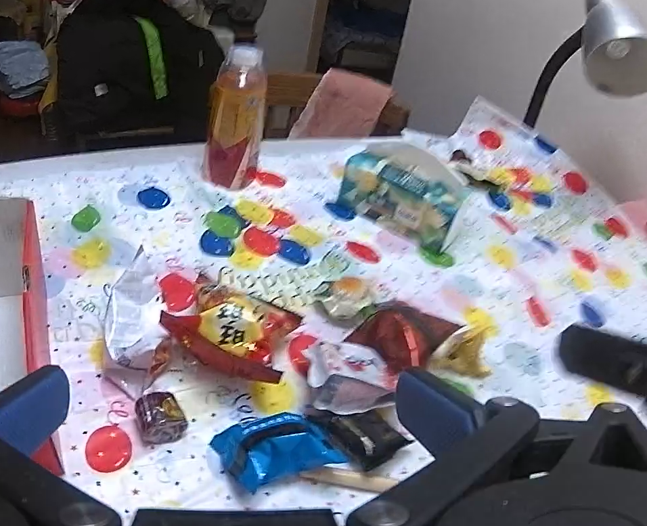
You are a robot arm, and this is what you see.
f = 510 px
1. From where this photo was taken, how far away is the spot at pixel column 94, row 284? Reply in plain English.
The distance from the camera to the spot at pixel column 94, row 284 is 456 millimeters.
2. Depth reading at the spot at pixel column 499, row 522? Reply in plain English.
The z-distance from the camera to the spot at pixel column 499, row 522 is 57 millimeters.
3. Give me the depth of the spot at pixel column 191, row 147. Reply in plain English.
As far as I can tell, the spot at pixel column 191, row 147 is 720 millimeters from the camera.
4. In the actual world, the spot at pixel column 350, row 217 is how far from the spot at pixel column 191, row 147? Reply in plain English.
From the spot at pixel column 350, row 217 to the spot at pixel column 191, row 147 it is 263 millimeters.
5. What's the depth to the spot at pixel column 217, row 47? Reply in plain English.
The distance between the camera and the spot at pixel column 217, row 47 comes out to 1906 millimeters.
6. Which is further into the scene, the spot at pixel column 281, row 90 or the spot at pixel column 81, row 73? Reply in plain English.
Of the spot at pixel column 281, row 90 and the spot at pixel column 81, row 73, the camera is farther from the spot at pixel column 81, row 73.
